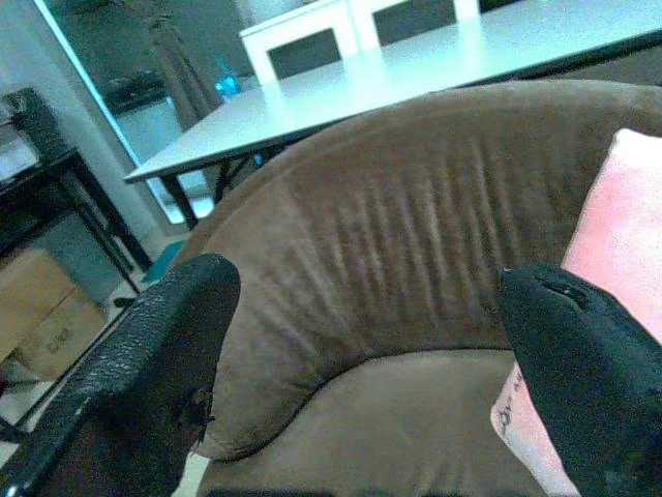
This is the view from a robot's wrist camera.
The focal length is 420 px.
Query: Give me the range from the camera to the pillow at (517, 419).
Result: roughly 17.9 in
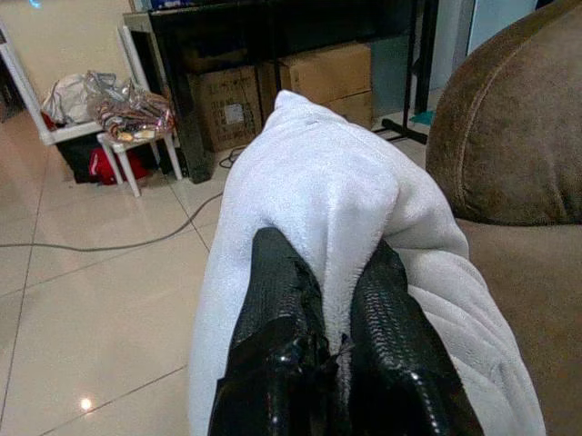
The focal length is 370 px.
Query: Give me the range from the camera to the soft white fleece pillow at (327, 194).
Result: roughly 3.1 in
